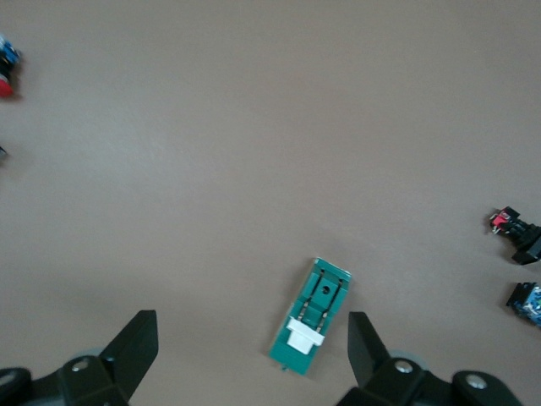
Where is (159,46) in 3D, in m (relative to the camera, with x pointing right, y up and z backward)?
(-0.162, 0.228, -0.462)

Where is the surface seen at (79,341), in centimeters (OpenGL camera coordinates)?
(-22.7, -15.8, -38.0)

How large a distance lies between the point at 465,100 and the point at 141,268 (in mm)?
470

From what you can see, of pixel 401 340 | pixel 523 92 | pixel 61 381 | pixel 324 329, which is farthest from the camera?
pixel 523 92

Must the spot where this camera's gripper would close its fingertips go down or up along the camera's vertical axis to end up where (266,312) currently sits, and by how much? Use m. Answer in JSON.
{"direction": "down", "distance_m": 0.062}

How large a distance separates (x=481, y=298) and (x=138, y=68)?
0.531m

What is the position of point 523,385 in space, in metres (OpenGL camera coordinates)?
(0.276, -0.197, -0.359)

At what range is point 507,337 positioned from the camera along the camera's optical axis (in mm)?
370

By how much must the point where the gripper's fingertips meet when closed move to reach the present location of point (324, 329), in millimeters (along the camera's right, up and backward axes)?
(64, -67, -180)

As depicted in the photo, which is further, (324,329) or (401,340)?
(401,340)

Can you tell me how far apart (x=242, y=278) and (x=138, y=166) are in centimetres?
19.9

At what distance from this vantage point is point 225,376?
369 millimetres

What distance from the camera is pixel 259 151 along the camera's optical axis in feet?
1.393

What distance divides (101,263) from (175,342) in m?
0.133

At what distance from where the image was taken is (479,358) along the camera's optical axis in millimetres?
366

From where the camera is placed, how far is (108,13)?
0.476 m

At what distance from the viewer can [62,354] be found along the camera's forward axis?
37.8 centimetres

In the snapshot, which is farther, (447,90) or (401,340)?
(447,90)

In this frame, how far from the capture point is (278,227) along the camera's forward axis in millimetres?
403

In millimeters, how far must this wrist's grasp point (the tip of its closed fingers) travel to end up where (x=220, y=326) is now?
235

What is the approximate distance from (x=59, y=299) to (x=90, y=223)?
0.097 meters

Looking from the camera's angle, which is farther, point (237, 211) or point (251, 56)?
point (251, 56)

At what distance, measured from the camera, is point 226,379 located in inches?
14.49

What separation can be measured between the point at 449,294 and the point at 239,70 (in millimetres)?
391

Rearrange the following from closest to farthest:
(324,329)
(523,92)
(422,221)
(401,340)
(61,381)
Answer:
(61,381)
(324,329)
(401,340)
(422,221)
(523,92)

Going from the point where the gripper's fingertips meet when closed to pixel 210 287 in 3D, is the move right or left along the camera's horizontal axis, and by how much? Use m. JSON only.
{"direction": "left", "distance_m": 0.064}

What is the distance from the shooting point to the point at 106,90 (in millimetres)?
449
